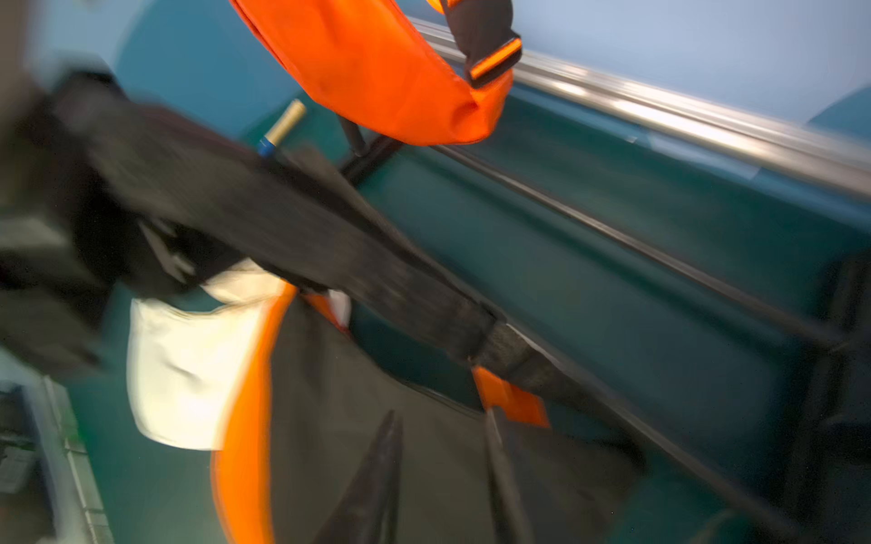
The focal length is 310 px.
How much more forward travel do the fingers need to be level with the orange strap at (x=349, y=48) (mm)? 235 millimetres
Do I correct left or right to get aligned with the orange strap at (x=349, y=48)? left
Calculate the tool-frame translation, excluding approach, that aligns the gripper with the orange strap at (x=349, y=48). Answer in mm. left by 73 millimetres / up by 122 millimetres
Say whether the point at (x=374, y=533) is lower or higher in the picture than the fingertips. lower
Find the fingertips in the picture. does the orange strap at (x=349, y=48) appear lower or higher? higher
